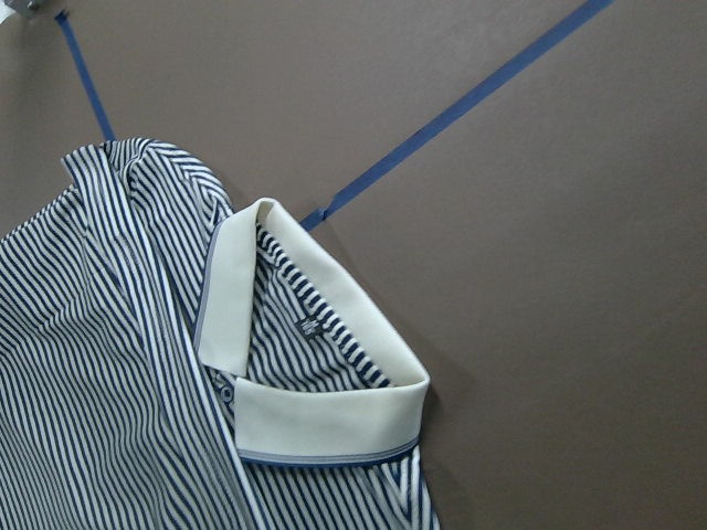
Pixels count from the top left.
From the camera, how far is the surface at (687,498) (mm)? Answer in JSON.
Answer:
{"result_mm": 224}
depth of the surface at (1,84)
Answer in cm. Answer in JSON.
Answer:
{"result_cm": 50.9}
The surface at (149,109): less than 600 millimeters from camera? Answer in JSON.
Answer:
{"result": true}
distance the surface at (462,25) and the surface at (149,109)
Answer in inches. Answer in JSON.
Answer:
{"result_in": 10.0}
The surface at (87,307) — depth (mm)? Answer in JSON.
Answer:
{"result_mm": 392}
